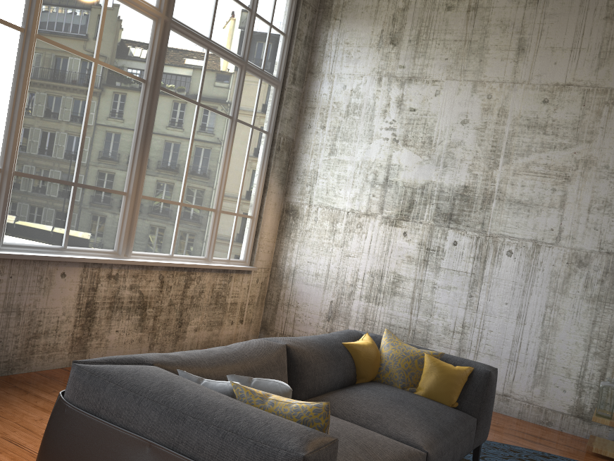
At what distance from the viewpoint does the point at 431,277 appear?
7044 mm

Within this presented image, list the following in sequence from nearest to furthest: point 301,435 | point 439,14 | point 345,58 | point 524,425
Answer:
1. point 301,435
2. point 524,425
3. point 439,14
4. point 345,58

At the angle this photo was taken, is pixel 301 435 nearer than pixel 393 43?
Yes

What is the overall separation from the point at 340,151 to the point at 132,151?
9.25 feet

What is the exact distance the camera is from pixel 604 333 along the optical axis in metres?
6.16

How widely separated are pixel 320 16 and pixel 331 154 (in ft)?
5.86

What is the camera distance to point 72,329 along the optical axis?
538 cm

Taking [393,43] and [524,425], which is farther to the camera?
[393,43]

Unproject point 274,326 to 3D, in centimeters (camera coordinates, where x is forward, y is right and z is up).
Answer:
(796, -41, -122)

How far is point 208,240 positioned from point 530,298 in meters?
3.53

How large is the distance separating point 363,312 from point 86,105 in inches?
152

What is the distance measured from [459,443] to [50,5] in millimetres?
4307

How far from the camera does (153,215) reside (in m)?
6.15

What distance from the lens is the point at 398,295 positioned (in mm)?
7211

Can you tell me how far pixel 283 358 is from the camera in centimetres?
367

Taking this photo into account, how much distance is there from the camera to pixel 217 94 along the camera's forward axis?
6705mm

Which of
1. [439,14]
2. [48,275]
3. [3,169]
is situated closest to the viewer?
[3,169]

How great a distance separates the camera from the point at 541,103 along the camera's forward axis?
6.65 meters

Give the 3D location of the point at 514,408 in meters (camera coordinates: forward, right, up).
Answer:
(6.49, 2.19, -1.88)

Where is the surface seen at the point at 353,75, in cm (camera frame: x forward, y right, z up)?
(773, 57, 190)

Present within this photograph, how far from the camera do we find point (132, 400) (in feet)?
8.13

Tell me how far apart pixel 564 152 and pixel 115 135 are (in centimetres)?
446
